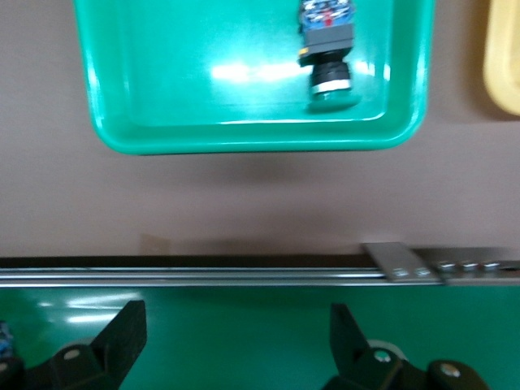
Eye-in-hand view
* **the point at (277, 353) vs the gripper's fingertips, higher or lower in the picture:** lower
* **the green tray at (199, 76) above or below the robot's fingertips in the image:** above
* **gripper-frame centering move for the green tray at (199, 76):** left by 39 mm / up by 145 mm
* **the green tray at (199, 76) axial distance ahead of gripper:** 107 mm
